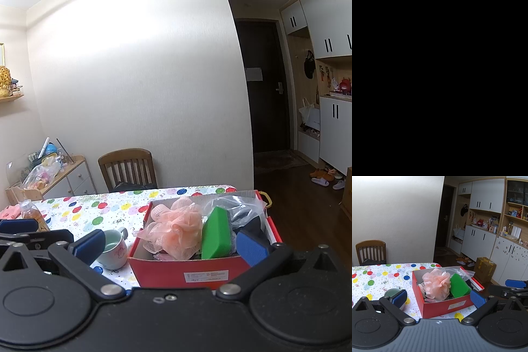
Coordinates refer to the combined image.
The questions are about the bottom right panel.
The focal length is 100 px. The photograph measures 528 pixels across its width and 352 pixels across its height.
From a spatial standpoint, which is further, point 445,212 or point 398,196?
point 445,212

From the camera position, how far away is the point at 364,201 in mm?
774

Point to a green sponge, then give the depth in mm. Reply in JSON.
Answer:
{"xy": [458, 286], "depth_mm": 391}

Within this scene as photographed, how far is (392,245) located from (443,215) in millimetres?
2218

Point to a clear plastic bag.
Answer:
[461, 271]

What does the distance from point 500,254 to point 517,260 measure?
15.32 inches

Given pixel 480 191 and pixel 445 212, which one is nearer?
pixel 480 191

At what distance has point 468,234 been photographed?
2487 millimetres

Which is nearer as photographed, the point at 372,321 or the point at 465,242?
the point at 372,321

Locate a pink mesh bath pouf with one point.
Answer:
[436, 283]

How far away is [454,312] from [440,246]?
10.051 ft

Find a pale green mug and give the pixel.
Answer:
(392, 292)

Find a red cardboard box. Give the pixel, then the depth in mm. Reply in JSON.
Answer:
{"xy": [444, 306], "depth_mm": 351}

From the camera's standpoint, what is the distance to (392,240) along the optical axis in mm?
1209

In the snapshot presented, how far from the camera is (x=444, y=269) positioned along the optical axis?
0.542m

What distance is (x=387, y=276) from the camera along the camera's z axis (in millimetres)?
557

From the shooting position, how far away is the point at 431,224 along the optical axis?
4.396ft

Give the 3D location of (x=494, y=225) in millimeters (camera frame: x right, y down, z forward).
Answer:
(1272, -905, 1994)

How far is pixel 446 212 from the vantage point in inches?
113.58

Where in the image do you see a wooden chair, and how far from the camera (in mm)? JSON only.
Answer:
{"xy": [371, 252], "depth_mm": 1122}

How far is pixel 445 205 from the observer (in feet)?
9.080

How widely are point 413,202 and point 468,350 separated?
1.379m

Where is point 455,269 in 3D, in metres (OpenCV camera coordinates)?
(0.080, 0.030, 0.533)
